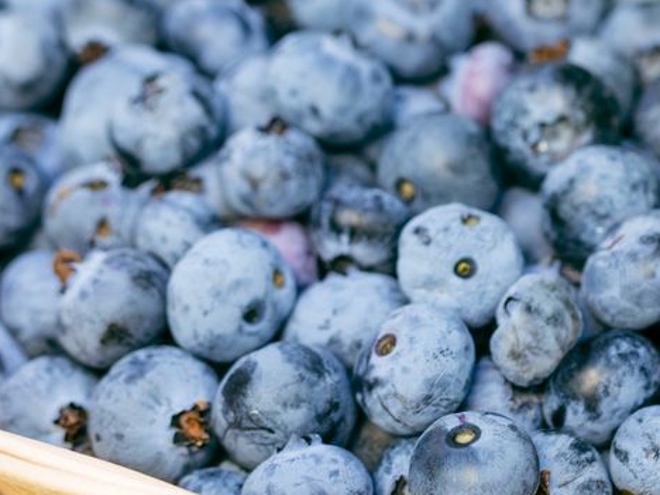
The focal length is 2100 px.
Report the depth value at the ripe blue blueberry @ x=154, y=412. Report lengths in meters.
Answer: 0.262
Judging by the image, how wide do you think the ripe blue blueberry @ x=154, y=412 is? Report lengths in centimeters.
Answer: 1.6
